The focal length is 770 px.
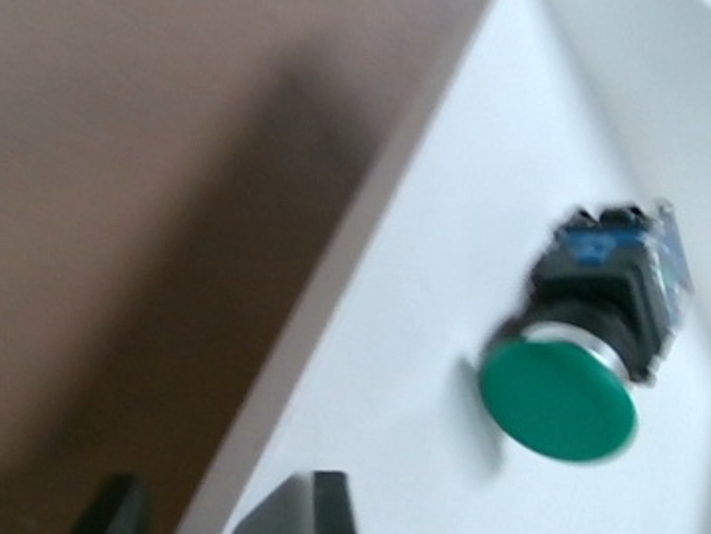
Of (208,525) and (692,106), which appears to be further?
(692,106)

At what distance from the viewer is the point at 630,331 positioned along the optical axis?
0.633 feet

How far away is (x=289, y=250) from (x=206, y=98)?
0.197 ft

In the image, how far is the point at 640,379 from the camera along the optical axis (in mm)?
193

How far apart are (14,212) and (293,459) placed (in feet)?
0.318

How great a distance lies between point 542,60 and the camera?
0.749ft

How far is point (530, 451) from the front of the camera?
21.8 centimetres

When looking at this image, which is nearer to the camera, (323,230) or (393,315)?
(393,315)

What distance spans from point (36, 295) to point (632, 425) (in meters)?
0.146

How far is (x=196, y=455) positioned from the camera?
0.235 metres

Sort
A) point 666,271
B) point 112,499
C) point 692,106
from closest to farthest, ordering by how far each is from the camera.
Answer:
1. point 112,499
2. point 666,271
3. point 692,106

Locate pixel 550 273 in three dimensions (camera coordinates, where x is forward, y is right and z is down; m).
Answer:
(0.200, 0.048, 0.001)

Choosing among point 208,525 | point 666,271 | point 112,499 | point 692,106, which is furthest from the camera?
point 692,106

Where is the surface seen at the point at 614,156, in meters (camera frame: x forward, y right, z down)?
(0.261, 0.084, -0.037)

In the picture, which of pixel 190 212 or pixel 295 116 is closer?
pixel 190 212

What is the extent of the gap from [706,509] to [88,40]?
11.43 inches

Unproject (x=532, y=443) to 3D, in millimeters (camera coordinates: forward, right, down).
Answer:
(196, 43, 43)

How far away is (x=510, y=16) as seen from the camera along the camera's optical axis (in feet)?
0.706

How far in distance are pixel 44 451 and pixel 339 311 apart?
0.343 feet

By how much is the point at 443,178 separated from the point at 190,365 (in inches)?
3.86

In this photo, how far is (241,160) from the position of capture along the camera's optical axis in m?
0.246

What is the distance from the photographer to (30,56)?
189 millimetres

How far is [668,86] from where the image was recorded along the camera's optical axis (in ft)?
0.818
